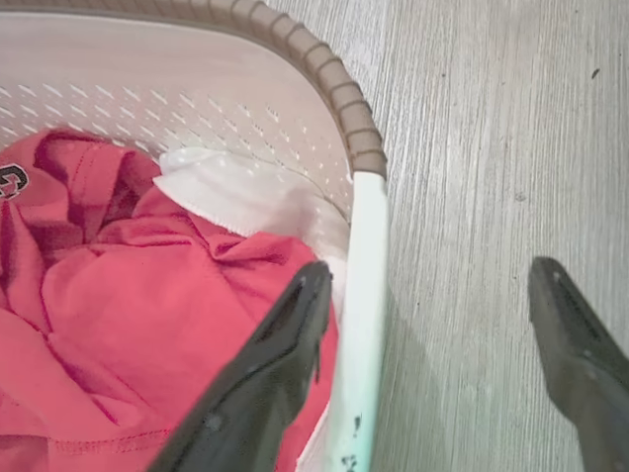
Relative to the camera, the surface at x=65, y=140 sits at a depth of 27.8 centimetres.
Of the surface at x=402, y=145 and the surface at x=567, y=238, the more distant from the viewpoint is the surface at x=402, y=145.
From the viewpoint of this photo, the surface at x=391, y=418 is 28.8 centimetres away.
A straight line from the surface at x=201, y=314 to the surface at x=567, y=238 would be 21.1 centimetres long.
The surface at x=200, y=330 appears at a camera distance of 25.5 centimetres.
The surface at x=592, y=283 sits 26.9 centimetres from the camera.
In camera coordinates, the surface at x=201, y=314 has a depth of 25.9 centimetres.
